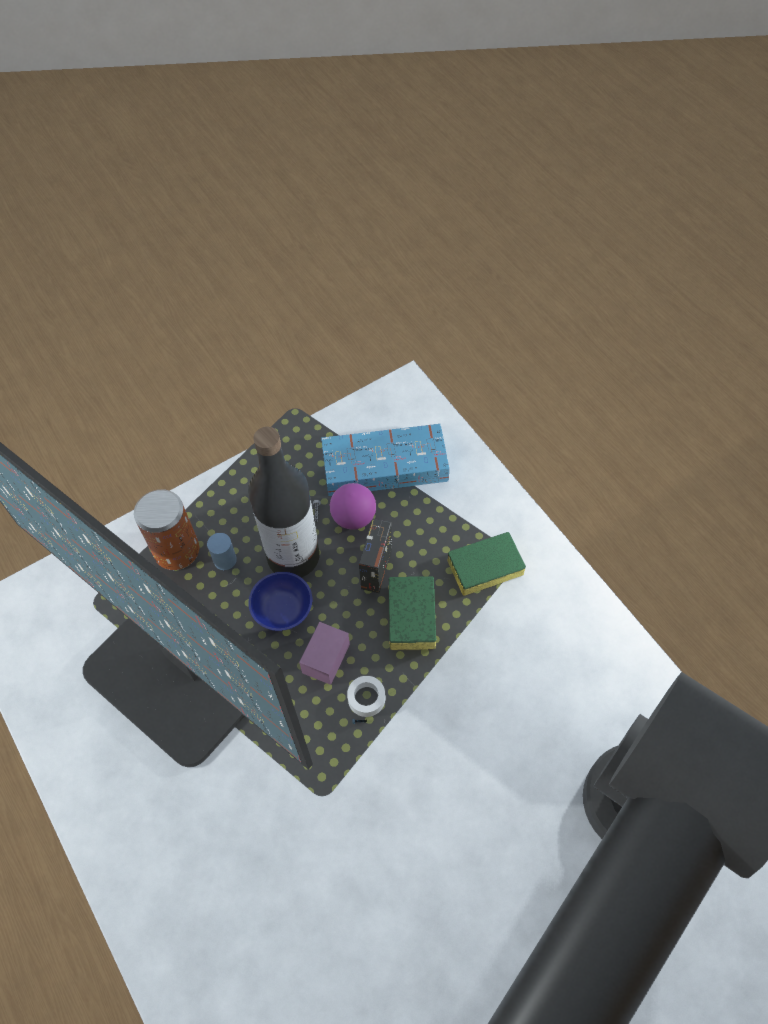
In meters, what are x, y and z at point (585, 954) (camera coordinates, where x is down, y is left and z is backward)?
(0.296, -0.135, -0.619)

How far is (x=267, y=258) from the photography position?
113.64 inches

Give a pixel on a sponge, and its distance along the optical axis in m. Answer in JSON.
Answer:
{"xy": [486, 563], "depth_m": 1.292}

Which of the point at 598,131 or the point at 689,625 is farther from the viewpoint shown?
the point at 598,131

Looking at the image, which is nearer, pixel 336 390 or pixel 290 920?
pixel 290 920

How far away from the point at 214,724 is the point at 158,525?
0.270 meters

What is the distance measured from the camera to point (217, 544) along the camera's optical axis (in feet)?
4.220

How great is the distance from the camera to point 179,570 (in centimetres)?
132.5

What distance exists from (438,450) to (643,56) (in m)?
2.651

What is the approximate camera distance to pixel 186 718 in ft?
3.962

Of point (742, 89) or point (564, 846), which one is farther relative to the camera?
point (742, 89)

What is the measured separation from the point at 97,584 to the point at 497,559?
535 mm

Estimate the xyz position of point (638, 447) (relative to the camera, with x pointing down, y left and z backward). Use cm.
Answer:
(-17.5, -69.1, -251.5)

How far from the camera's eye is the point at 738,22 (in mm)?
3344

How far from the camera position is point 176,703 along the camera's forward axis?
1.218m

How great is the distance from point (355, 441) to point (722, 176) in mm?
2239

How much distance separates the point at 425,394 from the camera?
1472 mm

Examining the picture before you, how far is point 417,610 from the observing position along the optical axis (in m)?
1.254

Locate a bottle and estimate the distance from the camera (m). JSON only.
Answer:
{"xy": [282, 508], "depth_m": 1.149}
